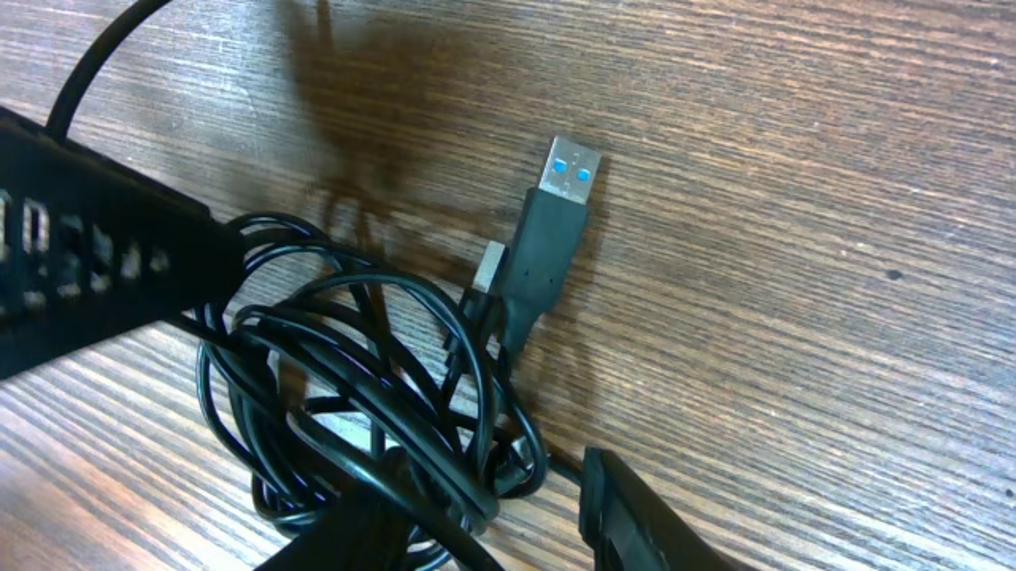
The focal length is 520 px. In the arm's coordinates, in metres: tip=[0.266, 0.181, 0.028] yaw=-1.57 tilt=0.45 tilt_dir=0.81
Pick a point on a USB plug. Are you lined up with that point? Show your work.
USB plug: at (556, 213)
Where the gripper would land: (554, 401)
Error right in the image ≈ 0.002 m
Error up in the image ≈ 0.048 m
Image right, in the arm's axes = (cos(yaw), sin(yaw)) = (cos(-1.57), sin(-1.57)) = (0.001, -1.000)
Image up, in the arm's axes = (-sin(yaw), cos(yaw)) = (1.000, 0.001)
Move = error right * image right + error up * image up = 0.002 * (0.001, -1.000) + 0.048 * (1.000, 0.001) = (0.048, -0.002) m
Goal = tip + move = (0.266, 0.181) + (0.048, -0.002) = (0.314, 0.179) m
Length of the move = sqrt(0.048^2 + (-0.002)^2) = 0.048 m
Lined up (within 0.02 m)? 0.048 >= 0.02, so no
